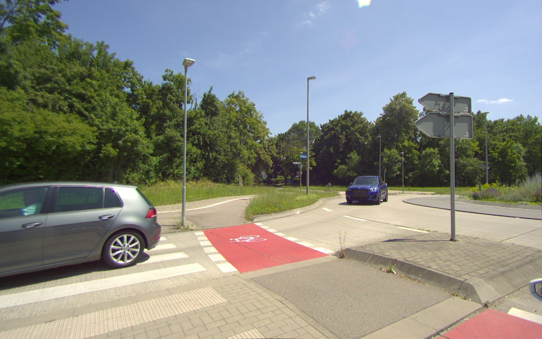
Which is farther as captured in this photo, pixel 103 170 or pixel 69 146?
pixel 103 170

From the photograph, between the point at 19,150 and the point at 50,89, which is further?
the point at 50,89

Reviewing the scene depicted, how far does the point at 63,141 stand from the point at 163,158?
25.5ft

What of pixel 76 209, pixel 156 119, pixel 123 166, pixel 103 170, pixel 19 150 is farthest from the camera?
pixel 156 119

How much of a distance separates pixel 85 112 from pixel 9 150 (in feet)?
13.2

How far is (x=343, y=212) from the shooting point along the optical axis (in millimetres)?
11851

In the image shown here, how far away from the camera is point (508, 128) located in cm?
5867

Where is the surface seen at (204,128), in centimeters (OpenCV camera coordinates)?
(-617, -368, 2492)

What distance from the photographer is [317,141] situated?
7472 centimetres

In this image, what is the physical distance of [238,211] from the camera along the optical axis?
490 inches

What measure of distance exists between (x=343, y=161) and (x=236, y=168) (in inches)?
1446

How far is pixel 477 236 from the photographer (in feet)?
22.7

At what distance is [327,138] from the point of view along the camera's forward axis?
6424cm

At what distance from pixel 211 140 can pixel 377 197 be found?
16.0m

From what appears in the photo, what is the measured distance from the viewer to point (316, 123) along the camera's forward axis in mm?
77554

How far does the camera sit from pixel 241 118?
4063 cm

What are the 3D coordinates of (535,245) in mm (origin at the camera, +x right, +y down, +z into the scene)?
(5622, 1525, 5942)

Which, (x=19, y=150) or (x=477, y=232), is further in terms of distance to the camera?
(x=19, y=150)

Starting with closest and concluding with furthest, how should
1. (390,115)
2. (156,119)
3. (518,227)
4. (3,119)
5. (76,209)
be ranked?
(76,209)
(518,227)
(3,119)
(156,119)
(390,115)

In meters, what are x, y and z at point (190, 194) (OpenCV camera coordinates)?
(-5.75, 1.54, 19.23)

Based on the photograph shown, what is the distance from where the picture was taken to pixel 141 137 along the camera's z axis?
19400 millimetres

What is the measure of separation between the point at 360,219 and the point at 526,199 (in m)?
9.15

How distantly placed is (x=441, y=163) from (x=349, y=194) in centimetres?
4149
